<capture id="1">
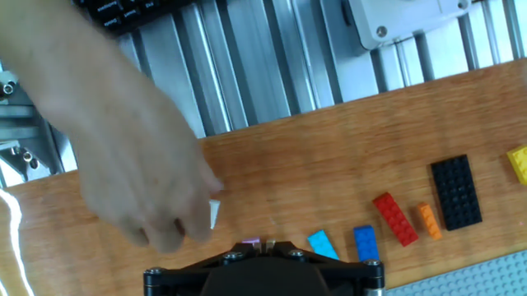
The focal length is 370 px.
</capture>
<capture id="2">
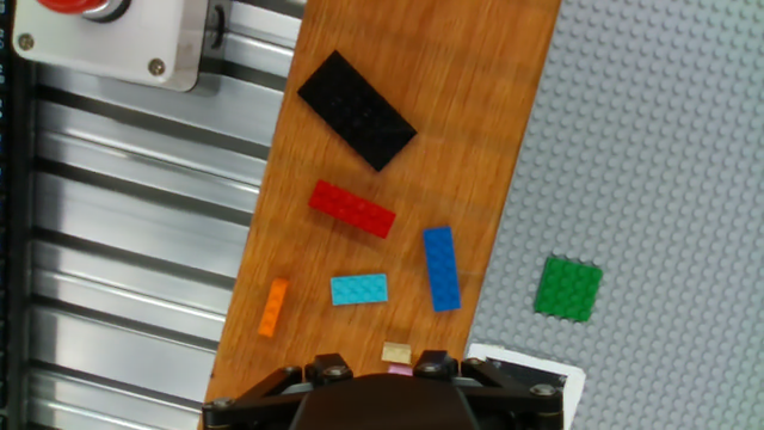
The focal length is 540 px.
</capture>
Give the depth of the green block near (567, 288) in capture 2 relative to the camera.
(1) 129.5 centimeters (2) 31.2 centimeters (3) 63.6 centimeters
2
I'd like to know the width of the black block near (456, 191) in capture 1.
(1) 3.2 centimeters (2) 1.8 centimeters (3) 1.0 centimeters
1
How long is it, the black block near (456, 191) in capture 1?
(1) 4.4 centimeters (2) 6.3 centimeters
2
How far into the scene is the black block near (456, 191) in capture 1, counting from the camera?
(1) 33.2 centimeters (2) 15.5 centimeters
1
